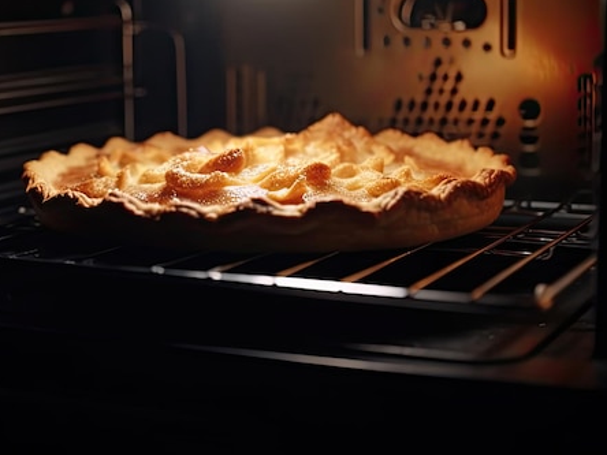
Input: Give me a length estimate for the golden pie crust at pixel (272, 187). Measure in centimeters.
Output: 27.9
